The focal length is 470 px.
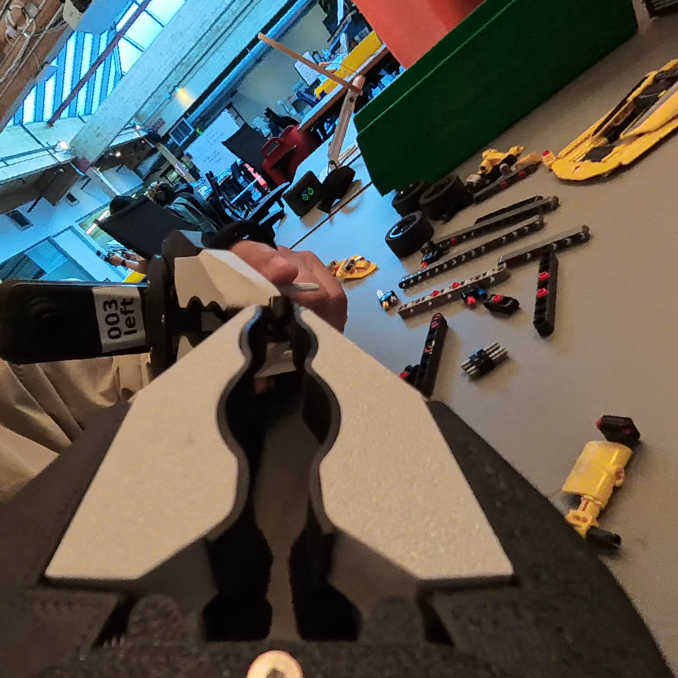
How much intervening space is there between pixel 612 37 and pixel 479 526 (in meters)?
0.597

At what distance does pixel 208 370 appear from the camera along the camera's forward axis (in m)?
0.101

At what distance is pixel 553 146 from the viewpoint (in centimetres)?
44.2

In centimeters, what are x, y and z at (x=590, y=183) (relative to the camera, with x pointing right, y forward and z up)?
(16.8, 35.3, 10.5)

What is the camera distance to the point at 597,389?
0.218 m

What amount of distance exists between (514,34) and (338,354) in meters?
0.521

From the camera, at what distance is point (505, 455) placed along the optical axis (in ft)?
0.721

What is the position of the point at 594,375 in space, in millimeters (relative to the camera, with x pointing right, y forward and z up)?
(111, 224, -18)

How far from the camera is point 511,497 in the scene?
0.078 meters

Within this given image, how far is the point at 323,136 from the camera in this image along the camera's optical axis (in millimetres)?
3563

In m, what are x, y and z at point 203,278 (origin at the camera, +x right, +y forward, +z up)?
(-0.061, 0.197, 0.025)

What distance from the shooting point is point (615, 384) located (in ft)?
0.702

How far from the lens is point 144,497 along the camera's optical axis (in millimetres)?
70

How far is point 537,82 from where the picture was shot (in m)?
0.530
